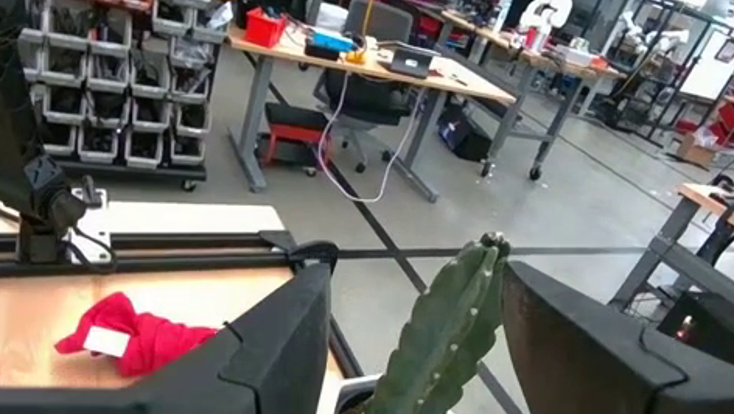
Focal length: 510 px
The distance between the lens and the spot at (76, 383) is 0.57 meters.
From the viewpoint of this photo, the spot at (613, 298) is 2.71 meters away.
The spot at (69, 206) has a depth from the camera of 0.64 meters.
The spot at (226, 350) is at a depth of 0.07 meters.
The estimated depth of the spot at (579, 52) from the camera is 3.80 meters.
